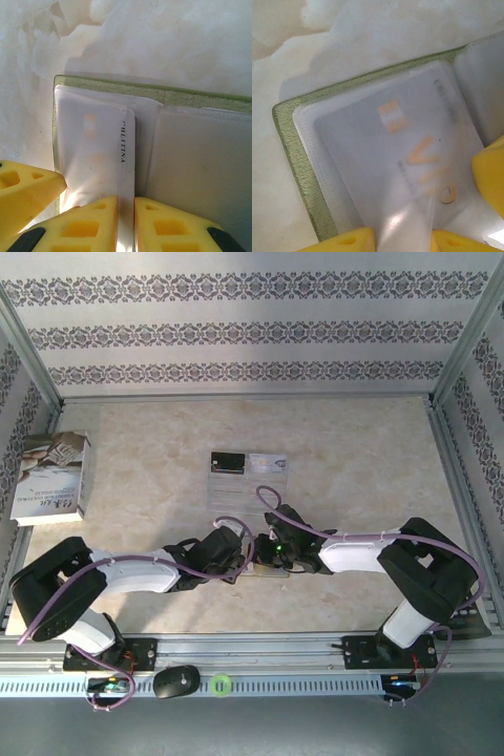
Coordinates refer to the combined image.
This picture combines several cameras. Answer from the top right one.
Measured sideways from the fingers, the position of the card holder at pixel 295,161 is 4.2 cm left.
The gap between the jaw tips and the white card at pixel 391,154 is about 3.3 cm.
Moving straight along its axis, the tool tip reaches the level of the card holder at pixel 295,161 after 1.8 cm.
